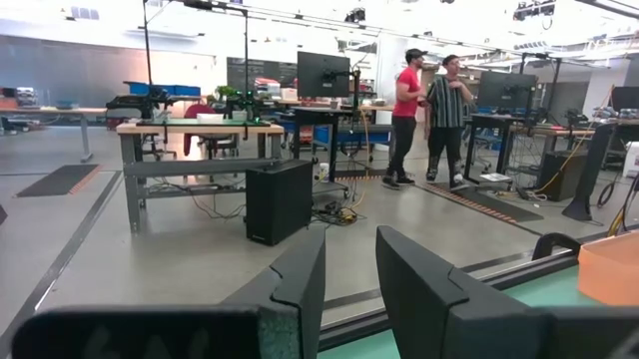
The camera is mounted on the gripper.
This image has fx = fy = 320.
the spot at pixel <406, 292> or the table at <489, 120> nearer to camera Answer: spot at pixel <406, 292>
The spot at pixel <346, 194>: how much farther than the spot at pixel <573, 284> in metres? Digits only. Answer: 3.14
Check: the spot at pixel <86, 200> nearer than 2 m to camera? Yes or no? Answer: no
At what distance from the camera does the spot at pixel <619, 67> appear in metres? Digits only. Answer: 4.59
What depth would a depth sensor at the camera report for the spot at pixel <275, 134> in metres? Digits only. Answer: 2.30
